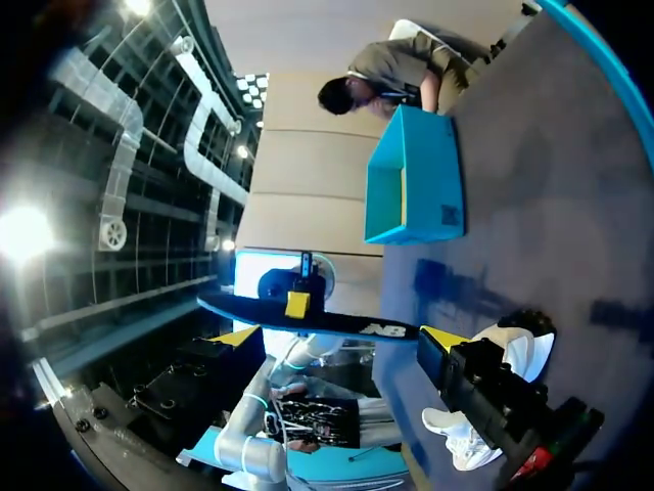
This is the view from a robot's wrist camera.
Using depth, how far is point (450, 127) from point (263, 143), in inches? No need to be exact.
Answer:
92
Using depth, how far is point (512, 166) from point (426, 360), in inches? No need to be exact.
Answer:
14
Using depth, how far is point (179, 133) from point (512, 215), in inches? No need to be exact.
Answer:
205
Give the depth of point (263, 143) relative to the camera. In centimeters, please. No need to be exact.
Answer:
218
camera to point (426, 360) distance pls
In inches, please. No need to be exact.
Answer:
4
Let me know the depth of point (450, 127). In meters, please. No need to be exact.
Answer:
0.41
